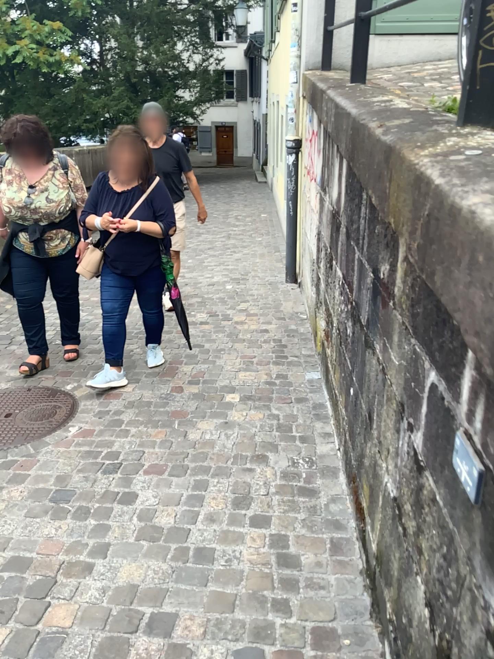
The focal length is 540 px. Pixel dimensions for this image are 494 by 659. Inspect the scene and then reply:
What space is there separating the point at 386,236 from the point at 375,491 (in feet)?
2.60

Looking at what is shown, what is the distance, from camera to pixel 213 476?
7.80 ft

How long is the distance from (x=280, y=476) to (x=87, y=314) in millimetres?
2540

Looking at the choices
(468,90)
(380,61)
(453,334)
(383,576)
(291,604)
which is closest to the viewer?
(453,334)

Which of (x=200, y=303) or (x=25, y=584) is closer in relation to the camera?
(x=25, y=584)

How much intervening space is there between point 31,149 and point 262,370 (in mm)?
1883

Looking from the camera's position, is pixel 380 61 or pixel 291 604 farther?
pixel 380 61

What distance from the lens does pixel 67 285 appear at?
349 centimetres

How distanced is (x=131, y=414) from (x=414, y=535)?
6.44 feet

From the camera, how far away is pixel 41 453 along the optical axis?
8.52 feet

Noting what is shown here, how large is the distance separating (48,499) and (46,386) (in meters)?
1.18

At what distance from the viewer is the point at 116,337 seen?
3230 mm

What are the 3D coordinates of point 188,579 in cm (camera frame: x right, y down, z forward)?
(-19, 86, 182)

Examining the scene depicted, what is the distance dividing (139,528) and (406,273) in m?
1.43

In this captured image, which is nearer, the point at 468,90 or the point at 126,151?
the point at 468,90

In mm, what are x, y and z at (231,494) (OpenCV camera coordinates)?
(-60, 714, 2248)

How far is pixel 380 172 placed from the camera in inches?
51.1

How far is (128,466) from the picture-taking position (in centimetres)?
247

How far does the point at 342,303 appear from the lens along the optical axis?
2.59 meters

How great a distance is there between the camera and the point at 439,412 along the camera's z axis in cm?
105

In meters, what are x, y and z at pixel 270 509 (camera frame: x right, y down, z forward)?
(0.10, 0.74, 2.15)

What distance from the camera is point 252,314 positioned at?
4480 millimetres

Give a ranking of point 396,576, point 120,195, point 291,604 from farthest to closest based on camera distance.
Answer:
point 120,195
point 291,604
point 396,576
